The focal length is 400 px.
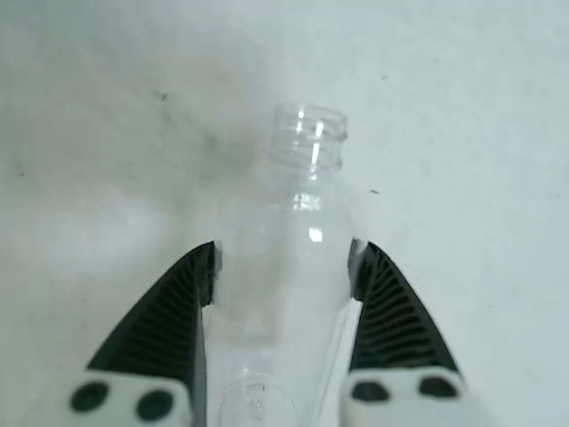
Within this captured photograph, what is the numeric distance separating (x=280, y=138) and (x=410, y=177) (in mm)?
51

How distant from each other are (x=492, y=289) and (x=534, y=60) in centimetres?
9.0

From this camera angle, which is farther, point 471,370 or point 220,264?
point 471,370

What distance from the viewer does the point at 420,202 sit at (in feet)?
0.497

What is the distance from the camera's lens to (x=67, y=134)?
0.423 ft

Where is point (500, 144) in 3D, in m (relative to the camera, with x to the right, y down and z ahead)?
(0.076, -0.025, 0.148)

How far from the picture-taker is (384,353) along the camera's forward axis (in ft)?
0.298

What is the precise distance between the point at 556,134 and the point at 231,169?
0.120m

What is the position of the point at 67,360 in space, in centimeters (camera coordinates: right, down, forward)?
(-8.7, 5.7, 15.6)

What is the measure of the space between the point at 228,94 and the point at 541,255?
140mm

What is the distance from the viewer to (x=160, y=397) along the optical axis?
7.3 centimetres

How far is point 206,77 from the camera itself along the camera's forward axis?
0.422 feet

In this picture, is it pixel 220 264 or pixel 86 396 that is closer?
pixel 86 396

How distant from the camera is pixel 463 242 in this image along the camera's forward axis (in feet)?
0.523

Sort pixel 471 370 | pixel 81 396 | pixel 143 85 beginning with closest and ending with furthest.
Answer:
1. pixel 81 396
2. pixel 143 85
3. pixel 471 370

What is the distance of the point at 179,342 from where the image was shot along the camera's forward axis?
0.304 feet

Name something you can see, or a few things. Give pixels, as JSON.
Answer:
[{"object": "clear bottle", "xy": [299, 205]}]

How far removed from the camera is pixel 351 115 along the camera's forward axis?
138 millimetres
